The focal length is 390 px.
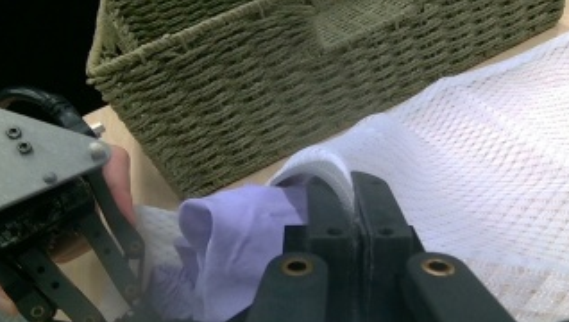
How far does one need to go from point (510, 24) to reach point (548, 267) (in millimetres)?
227

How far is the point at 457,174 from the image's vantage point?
25.4 cm

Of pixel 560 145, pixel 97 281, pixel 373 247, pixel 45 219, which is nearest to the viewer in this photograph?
pixel 373 247

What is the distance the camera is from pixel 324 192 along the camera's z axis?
0.10m

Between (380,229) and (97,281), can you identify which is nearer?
(380,229)

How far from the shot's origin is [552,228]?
204 millimetres

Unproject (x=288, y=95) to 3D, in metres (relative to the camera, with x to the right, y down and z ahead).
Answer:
(0.004, -0.049, 0.298)

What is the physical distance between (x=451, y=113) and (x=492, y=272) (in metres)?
0.14

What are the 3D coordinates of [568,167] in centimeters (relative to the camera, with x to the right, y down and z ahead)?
(17.6, 0.4, 22.9)

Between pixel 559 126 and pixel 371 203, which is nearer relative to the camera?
pixel 371 203

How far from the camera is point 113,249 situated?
20.4cm

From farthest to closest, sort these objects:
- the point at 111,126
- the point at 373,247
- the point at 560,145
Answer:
1. the point at 111,126
2. the point at 560,145
3. the point at 373,247

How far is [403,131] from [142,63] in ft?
0.62

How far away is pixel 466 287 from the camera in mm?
61

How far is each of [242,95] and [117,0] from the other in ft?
0.86

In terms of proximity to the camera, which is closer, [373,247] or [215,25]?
[373,247]

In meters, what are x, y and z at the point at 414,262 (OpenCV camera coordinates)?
(0.024, 0.019, 0.069)

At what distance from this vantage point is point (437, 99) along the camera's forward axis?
30.6 centimetres

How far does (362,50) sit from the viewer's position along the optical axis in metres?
0.30

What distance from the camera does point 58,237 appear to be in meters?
0.20

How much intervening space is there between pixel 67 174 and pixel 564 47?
1.218 feet

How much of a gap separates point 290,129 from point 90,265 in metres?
0.18

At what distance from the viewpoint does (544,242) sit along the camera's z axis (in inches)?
7.83
